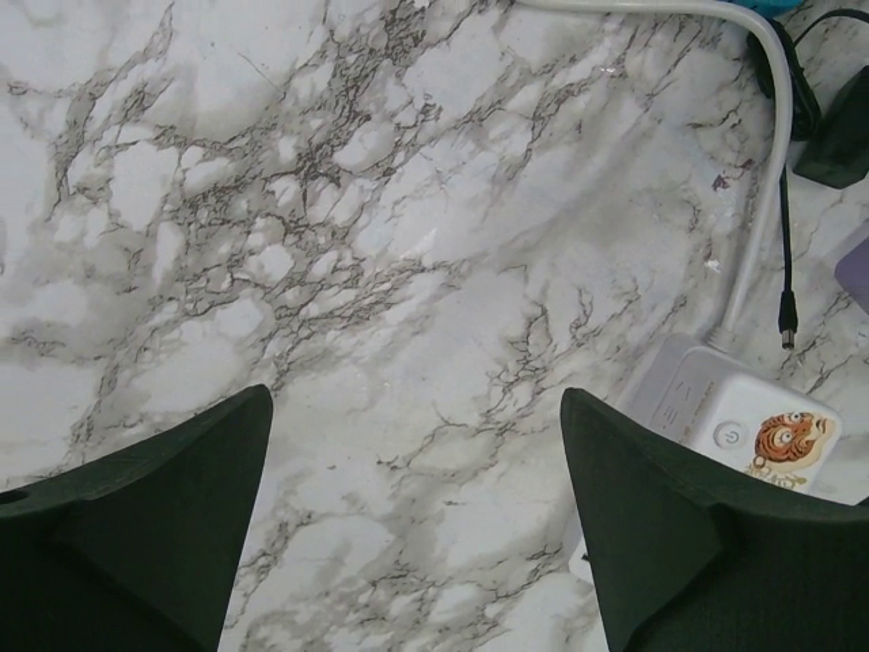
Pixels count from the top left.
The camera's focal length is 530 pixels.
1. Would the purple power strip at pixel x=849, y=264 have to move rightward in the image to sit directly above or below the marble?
No
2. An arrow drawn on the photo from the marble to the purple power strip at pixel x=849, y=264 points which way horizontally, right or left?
Right
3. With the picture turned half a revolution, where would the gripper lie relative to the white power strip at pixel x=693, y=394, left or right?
Right
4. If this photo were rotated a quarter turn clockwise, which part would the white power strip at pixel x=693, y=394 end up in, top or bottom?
Bottom
